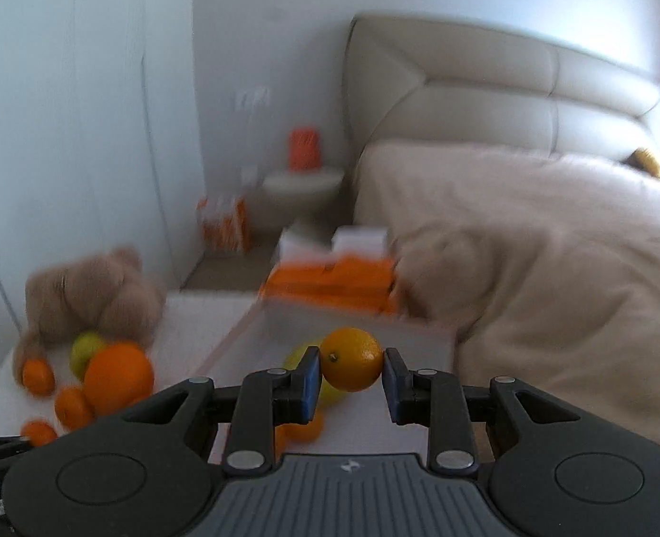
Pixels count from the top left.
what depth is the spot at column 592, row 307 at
19.7cm.
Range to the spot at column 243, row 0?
124.6cm.
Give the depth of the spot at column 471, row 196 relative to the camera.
72.8cm.
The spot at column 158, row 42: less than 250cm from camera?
Yep.
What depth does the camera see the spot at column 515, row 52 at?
115.7cm.
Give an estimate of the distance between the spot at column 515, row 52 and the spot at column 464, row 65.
26.2cm.
